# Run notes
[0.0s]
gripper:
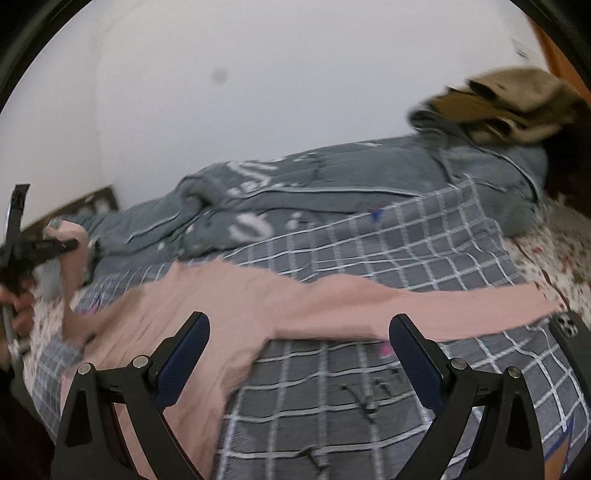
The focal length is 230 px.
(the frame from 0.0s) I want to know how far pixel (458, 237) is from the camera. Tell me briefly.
Approximately 0.339 metres.
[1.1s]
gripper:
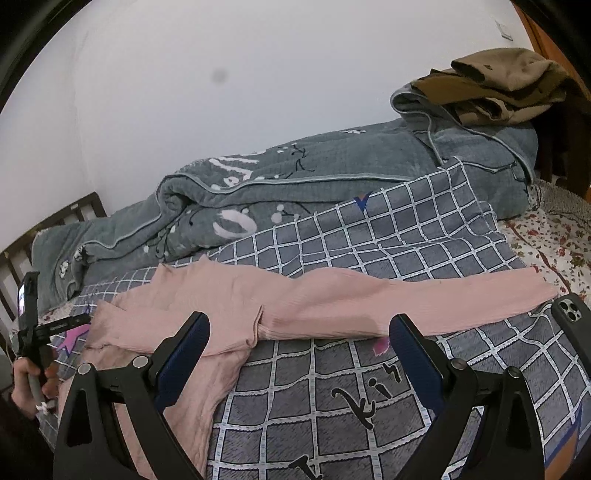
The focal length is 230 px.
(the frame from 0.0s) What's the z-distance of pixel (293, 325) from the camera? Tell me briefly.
I'd estimate 0.262 metres.
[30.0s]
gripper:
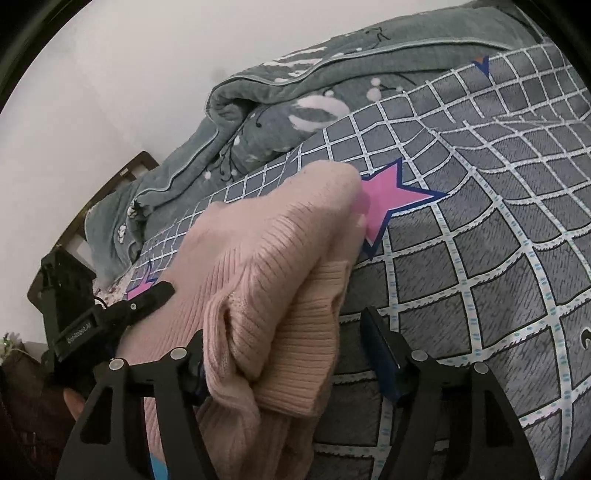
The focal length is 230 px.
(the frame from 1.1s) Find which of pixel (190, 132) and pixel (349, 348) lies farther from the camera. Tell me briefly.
Pixel (190, 132), I'd say.
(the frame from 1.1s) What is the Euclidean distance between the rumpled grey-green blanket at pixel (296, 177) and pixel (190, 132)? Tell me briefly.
Somewhere around 0.639 metres.
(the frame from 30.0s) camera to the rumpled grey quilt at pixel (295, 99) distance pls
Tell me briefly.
0.316 metres.
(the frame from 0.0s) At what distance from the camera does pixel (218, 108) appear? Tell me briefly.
It's 0.756 metres away.
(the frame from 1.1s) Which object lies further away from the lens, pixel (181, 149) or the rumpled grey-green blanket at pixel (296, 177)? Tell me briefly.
My answer is pixel (181, 149).
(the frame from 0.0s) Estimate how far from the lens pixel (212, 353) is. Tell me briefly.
Roughly 0.242 metres from the viewpoint.
